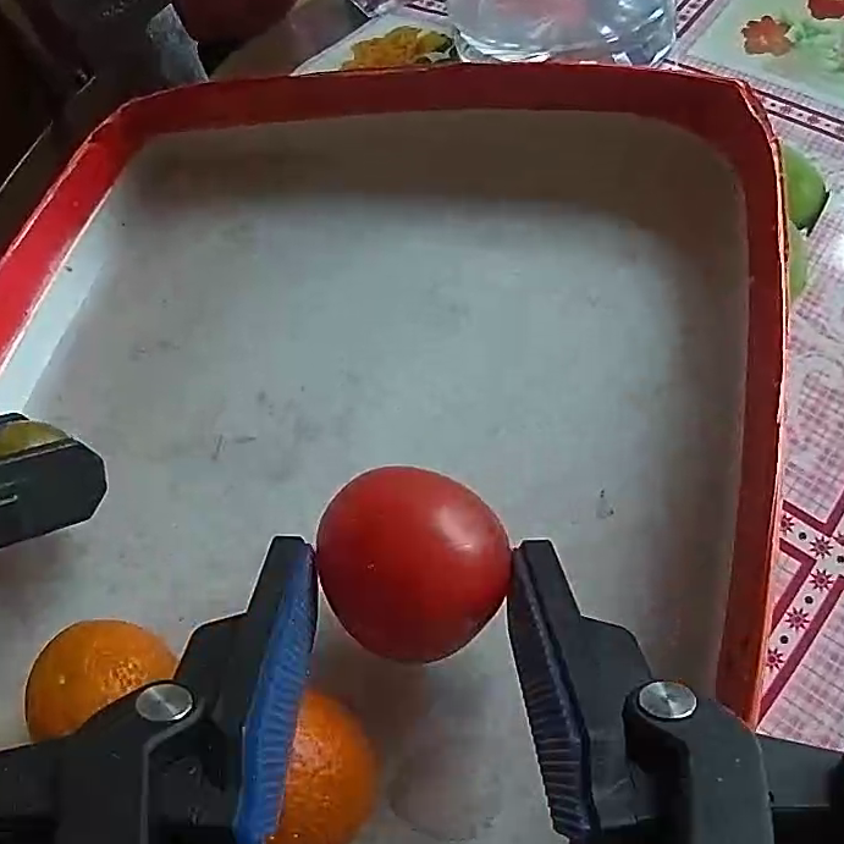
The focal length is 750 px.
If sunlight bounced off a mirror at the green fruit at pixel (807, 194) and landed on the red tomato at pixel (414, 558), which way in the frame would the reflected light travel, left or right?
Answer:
left
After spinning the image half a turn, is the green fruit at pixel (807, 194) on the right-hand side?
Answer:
no
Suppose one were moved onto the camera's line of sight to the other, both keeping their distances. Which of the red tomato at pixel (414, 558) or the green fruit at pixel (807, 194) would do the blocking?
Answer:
the red tomato
